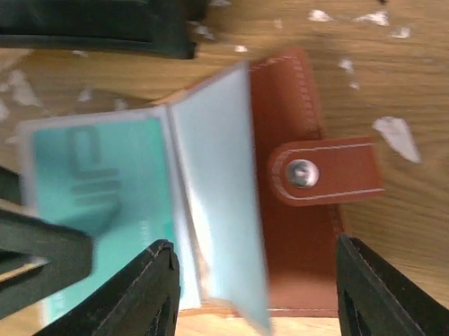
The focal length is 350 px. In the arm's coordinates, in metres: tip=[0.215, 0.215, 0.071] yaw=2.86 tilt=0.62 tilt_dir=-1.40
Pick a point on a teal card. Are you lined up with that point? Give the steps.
Teal card: at (101, 174)
Going straight down, the gripper lands at: (287, 235)
Error right in the image ≈ -0.085 m
Error up in the image ≈ 0.024 m
Image right, in the arm's axes = (cos(yaw), sin(yaw)) = (cos(2.86), sin(2.86)) = (-0.961, 0.278)
Image up, in the arm's axes = (-sin(yaw), cos(yaw)) = (-0.278, -0.961)
Move = error right · image right + error up · image up = -0.085 · (-0.961, 0.278) + 0.024 · (-0.278, -0.961) = (0.075, -0.047) m
Goal = tip + move = (0.215, 0.215) + (0.075, -0.047) = (0.290, 0.168) m
Distance to move = √(0.075² + (-0.047)²) = 0.089 m
Lined up (within 0.02 m)? 0.089 ≥ 0.02, so no
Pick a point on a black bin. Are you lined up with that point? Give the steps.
Black bin: at (13, 12)
Going straight down, the gripper lands at: (287, 235)
Error right in the image ≈ -0.119 m
Error up in the image ≈ 0.097 m
Image right, in the arm's axes = (cos(yaw), sin(yaw)) = (cos(2.86), sin(2.86)) = (-0.961, 0.278)
Image up, in the arm's axes = (-sin(yaw), cos(yaw)) = (-0.278, -0.961)
Move = error right · image right + error up · image up = -0.119 · (-0.961, 0.278) + 0.097 · (-0.278, -0.961) = (0.087, -0.126) m
Goal = tip + move = (0.215, 0.215) + (0.087, -0.126) = (0.302, 0.089) m
Distance to move = √(0.087² + (-0.126)²) = 0.153 m
Lined up (within 0.02 m)? 0.153 ≥ 0.02, so no
